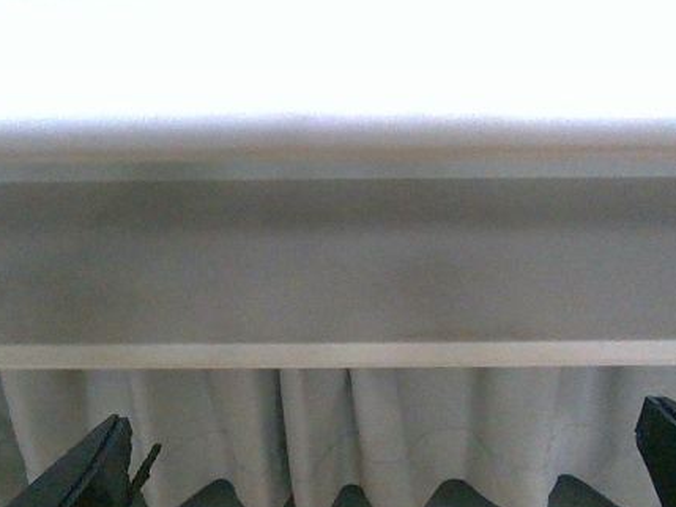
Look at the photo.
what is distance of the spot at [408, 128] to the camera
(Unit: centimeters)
Its depth is about 23.8cm.
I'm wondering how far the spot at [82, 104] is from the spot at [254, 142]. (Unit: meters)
roughly 0.067m
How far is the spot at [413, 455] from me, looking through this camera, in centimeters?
Roughly 84.9cm from the viewpoint.
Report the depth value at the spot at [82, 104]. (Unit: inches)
Close to 9.2in.
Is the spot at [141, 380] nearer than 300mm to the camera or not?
nope
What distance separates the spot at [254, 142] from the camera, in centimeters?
I'd estimate 23.8cm.
